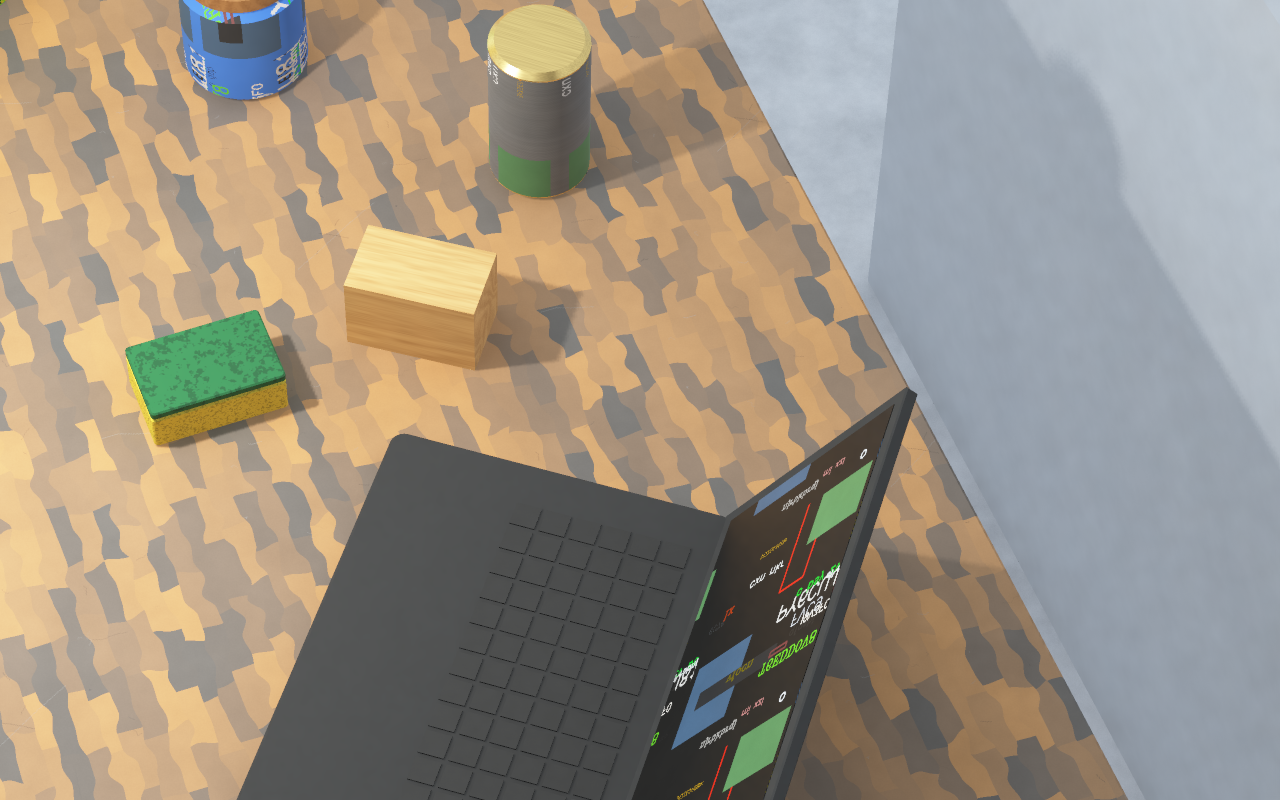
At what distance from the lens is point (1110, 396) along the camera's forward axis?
2916 mm

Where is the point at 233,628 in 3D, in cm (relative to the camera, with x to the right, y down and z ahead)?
(-24.4, 13.7, 226.6)

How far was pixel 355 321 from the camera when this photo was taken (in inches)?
93.65

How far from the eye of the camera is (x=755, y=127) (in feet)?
8.244

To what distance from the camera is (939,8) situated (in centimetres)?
303.8

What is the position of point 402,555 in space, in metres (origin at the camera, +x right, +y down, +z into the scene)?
(-0.144, 0.094, 2.286)

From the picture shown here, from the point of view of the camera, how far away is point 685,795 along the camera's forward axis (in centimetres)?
210.3

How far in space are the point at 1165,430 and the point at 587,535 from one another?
0.682 metres

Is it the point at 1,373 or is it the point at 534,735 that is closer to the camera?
the point at 534,735

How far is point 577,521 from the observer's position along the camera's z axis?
90.64 inches

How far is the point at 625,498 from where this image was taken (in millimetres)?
2314

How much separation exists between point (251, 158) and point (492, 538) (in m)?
0.352

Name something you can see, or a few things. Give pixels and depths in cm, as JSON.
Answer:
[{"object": "block", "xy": [421, 297], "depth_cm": 234.8}, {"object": "sponge", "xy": [206, 377], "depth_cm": 233.6}]

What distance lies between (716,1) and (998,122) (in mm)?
696

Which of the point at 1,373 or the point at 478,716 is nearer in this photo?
the point at 478,716

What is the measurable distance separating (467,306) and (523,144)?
138mm

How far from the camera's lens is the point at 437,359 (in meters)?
2.387
